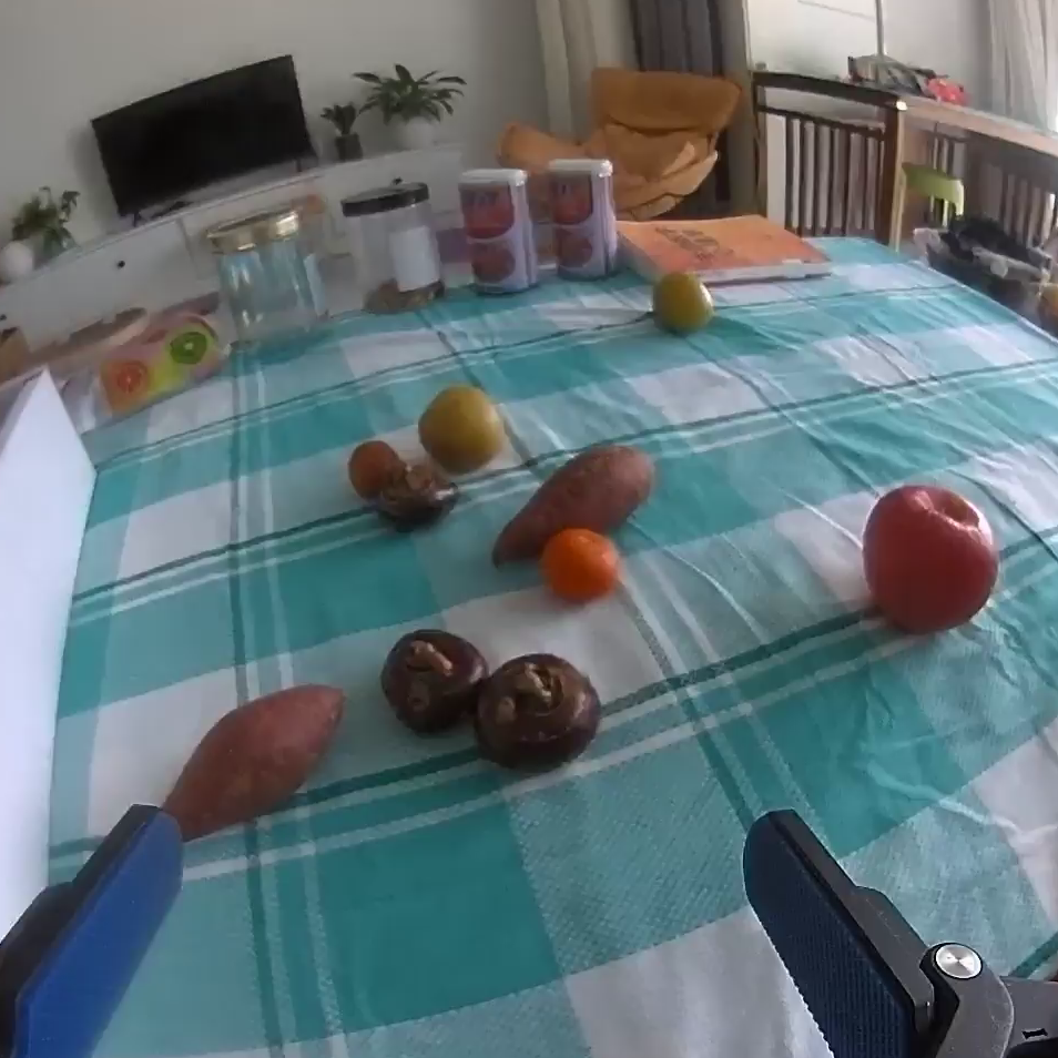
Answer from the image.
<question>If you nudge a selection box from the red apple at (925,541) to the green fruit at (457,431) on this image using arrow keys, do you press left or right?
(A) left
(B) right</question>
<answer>(A) left</answer>
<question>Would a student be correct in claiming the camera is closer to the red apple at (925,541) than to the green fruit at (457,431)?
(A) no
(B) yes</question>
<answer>(B) yes</answer>
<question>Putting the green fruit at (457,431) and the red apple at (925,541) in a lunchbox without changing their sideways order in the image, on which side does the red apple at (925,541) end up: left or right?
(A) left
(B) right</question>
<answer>(B) right</answer>
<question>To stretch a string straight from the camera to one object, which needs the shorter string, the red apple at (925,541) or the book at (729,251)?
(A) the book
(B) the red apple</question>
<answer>(B) the red apple</answer>
